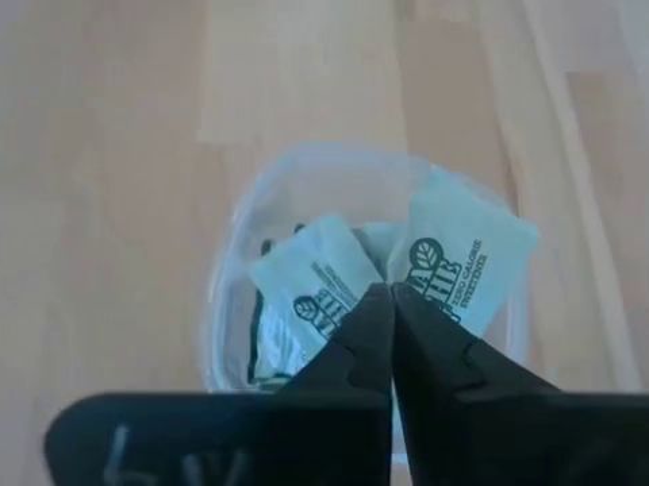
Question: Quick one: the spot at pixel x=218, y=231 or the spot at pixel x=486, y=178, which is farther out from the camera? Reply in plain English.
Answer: My answer is the spot at pixel x=486, y=178.

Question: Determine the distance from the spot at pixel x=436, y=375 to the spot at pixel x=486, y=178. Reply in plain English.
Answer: Just about 0.159 m.

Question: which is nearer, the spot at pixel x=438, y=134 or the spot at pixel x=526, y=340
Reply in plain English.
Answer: The spot at pixel x=526, y=340, it seems.

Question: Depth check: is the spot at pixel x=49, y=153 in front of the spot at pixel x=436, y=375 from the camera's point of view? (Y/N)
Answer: N

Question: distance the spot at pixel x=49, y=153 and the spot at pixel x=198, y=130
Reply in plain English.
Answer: Somewhere around 0.057 m.

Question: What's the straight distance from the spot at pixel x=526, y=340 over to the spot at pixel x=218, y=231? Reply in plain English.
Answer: They're about 0.133 m apart.

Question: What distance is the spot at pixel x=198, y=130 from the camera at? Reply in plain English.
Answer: 0.188 m.

